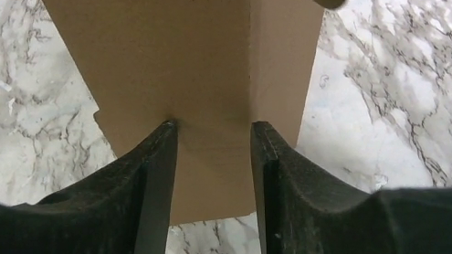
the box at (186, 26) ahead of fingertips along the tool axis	0.7 centimeters
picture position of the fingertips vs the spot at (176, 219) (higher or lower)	Higher
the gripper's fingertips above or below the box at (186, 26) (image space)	Below
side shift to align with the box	Left: 0.7 centimeters
